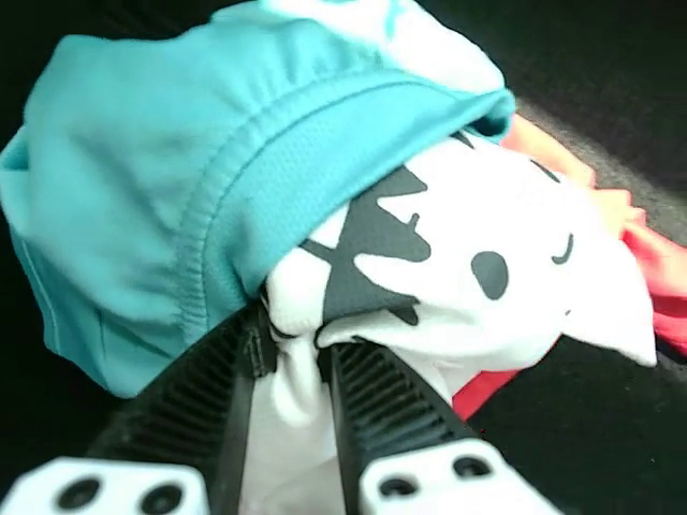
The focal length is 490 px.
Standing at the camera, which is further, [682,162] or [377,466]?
[682,162]

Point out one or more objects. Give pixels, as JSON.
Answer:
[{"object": "red shirt", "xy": [660, 306]}, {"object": "teal shirt", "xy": [162, 182]}, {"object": "white shirt", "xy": [483, 269]}]

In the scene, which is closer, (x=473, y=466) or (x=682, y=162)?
(x=473, y=466)

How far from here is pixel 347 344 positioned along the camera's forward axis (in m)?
0.12

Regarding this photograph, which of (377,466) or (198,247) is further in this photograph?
(198,247)

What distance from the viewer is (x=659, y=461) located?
0.23 m

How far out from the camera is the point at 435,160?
12.1 centimetres

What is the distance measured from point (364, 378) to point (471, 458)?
2.9 cm

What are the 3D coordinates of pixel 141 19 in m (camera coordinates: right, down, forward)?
(-0.090, -0.109, 0.231)

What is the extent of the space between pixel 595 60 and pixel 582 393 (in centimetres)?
15.0

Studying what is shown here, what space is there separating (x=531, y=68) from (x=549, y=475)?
189mm

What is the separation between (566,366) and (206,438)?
0.627 feet

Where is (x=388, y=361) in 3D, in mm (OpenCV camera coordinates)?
(12, 24, 107)

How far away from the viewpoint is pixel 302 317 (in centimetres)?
11.3

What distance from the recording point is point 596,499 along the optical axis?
23.0cm

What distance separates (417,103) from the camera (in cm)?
12.3

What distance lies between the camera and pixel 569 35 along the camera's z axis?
218 millimetres

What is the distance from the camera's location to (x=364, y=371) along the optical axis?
104mm
